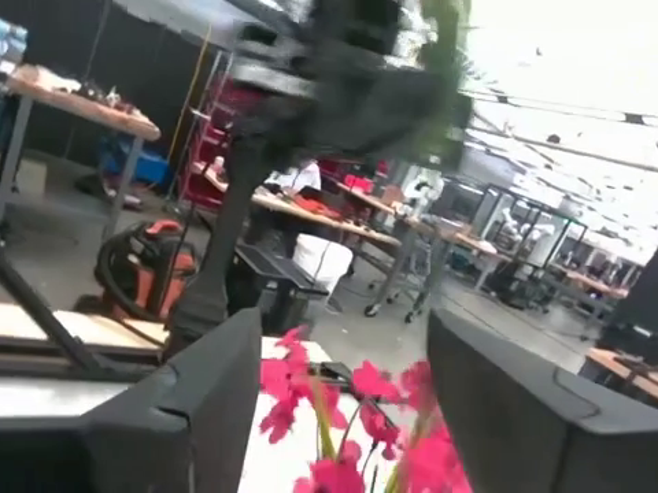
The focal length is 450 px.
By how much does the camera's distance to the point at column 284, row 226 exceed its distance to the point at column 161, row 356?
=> 9.1 feet
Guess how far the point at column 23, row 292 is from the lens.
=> 1.7 feet
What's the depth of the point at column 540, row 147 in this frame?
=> 16.3 feet
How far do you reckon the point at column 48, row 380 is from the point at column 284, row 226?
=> 9.6 feet
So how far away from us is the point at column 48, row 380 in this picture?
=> 1.8 feet
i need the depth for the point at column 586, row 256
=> 16.6 feet
